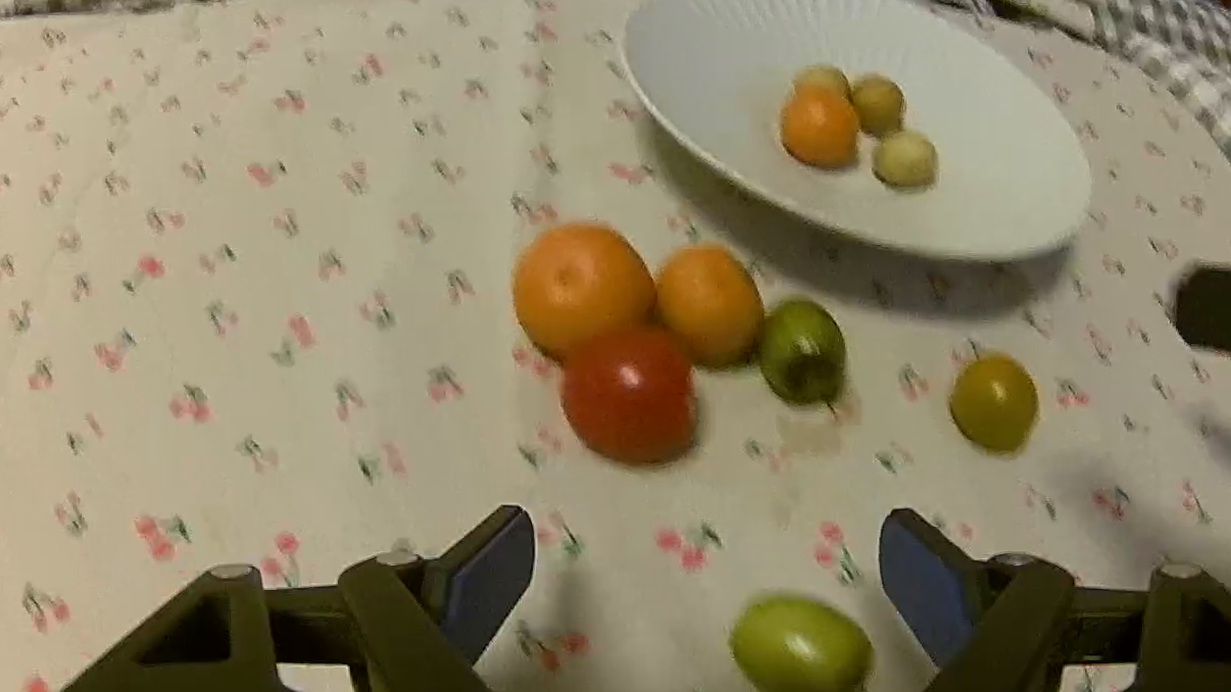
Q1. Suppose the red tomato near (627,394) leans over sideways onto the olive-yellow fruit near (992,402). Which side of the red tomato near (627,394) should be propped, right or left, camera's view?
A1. right

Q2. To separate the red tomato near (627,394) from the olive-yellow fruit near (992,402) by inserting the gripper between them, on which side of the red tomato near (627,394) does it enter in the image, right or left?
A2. right

